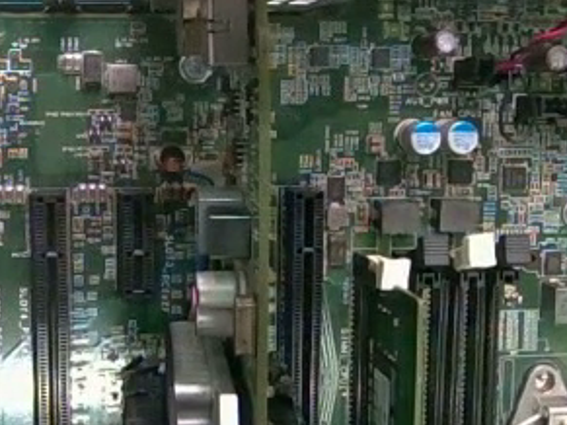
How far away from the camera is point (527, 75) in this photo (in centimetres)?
20.4

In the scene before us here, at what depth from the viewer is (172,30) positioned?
183mm

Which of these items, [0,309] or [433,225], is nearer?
[0,309]

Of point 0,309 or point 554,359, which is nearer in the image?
point 0,309

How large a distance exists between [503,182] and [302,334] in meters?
0.07

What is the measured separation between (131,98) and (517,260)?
100mm

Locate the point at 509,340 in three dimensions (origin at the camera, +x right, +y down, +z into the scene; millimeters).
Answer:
(58, 33, 214)

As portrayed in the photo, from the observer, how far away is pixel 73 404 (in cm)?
18.9

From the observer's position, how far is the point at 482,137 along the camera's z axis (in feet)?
0.67

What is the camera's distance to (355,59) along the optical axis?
0.638 ft

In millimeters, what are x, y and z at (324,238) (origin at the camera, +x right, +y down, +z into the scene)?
(10, 6, 199)

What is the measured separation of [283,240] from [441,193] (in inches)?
1.73

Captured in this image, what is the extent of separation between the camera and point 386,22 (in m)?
0.20

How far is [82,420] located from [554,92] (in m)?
0.15

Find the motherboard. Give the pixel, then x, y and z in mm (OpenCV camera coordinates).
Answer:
(34,127), at (-60, -20, 178)

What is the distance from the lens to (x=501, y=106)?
0.20 metres

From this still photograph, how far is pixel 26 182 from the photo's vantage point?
17.9cm
